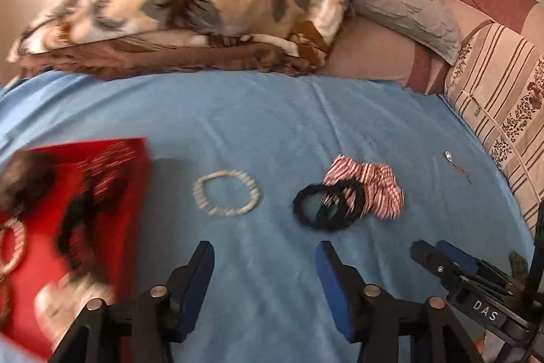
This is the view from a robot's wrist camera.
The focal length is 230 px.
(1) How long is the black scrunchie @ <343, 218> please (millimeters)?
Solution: 72
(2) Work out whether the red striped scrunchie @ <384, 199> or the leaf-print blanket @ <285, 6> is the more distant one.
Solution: leaf-print blanket
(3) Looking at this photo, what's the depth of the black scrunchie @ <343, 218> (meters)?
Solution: 0.209
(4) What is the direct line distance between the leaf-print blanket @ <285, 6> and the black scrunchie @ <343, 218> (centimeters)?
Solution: 36.5
